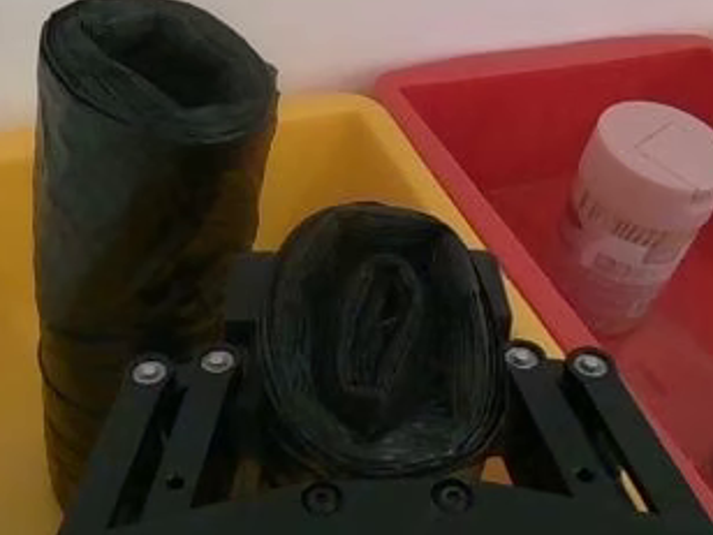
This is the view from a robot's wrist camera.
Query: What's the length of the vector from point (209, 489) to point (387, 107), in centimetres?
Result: 24.7 centimetres
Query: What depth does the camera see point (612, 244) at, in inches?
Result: 13.9 inches
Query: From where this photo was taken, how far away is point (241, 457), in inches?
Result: 6.0 inches
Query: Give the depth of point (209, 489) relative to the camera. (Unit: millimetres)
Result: 139 millimetres
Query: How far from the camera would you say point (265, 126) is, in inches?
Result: 7.3 inches
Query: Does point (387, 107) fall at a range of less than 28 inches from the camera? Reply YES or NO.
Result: YES
